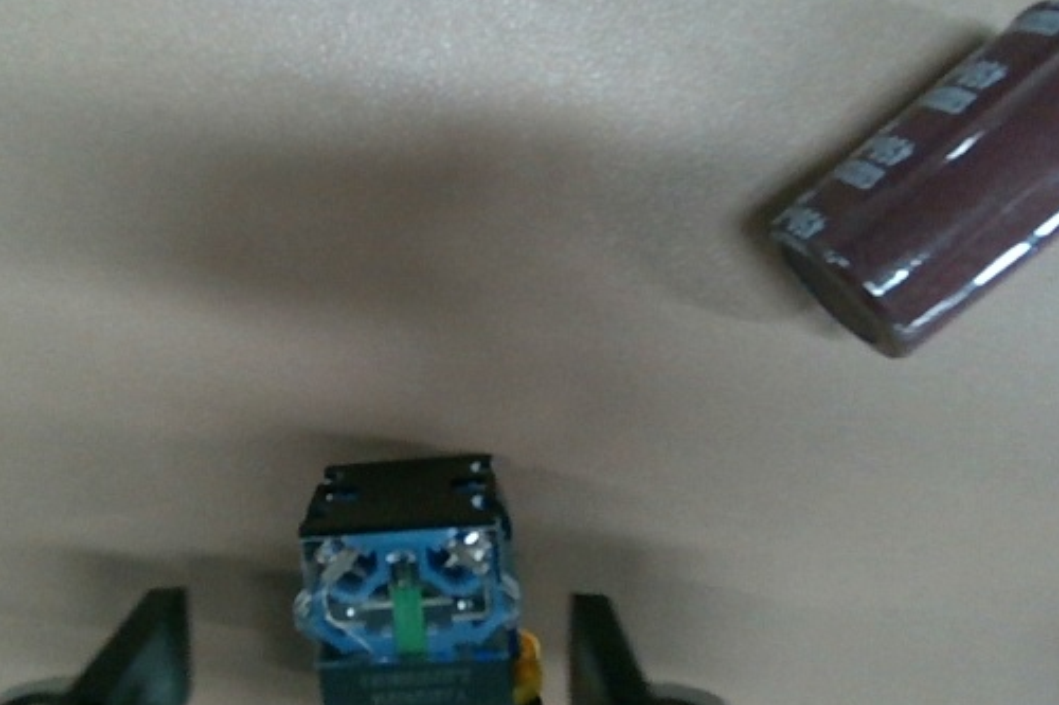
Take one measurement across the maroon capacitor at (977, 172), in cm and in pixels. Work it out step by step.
Real size ≈ 2.8 cm
Endpoints: (918, 101), (1039, 248)
Size in the image = √((1039 - 918)² + (248 - 101)²) = 190 px
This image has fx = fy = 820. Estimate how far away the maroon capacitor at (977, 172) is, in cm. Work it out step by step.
Depth = focal length · real size / size in the image = 820 · 2.8 / 190 = 12.1 cm
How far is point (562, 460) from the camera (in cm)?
15.6
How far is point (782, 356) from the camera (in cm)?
15.0
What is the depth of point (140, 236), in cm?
14.5
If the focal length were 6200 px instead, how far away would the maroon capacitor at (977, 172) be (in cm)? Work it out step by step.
Depth = focal length · real size / size in the image = 6200 · 2.8 / 190 = 91.4 cm
